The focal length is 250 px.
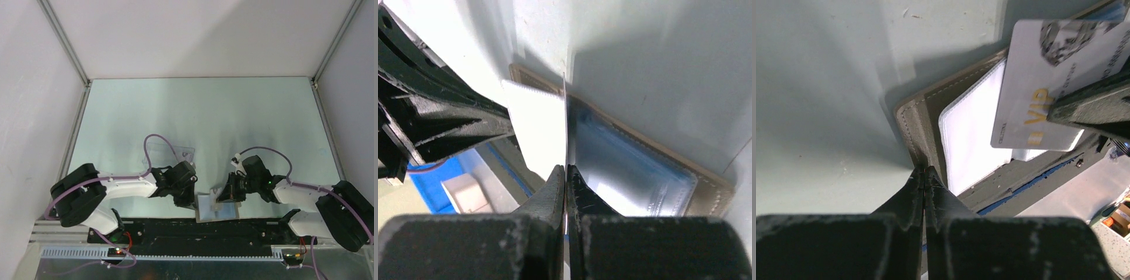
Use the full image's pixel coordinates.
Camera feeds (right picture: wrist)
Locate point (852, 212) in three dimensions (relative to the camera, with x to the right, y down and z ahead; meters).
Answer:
(-0.054, 0.043, 0.145)

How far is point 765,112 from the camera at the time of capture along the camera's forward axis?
8.5 centimetres

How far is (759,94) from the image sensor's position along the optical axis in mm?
80

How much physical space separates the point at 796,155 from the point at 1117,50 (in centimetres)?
15.2

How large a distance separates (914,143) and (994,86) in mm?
53

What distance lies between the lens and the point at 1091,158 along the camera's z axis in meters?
0.326

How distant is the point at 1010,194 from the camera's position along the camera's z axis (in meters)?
0.254

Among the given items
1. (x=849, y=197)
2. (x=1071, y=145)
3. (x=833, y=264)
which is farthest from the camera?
(x=1071, y=145)

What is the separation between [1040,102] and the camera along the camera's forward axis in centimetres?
14.5

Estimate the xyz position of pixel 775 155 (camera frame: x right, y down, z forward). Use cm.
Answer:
(-6.7, 0.6, 9.6)

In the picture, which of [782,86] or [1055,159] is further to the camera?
[1055,159]

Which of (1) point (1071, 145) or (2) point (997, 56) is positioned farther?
(1) point (1071, 145)

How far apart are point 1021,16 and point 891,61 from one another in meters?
0.069

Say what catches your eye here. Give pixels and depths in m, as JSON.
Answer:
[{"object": "card holder", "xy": [912, 116], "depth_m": 0.120}]

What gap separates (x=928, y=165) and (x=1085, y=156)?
235 millimetres

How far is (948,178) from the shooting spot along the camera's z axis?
0.541ft

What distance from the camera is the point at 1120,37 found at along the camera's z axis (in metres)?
0.117

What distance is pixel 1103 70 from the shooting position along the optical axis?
0.129 meters
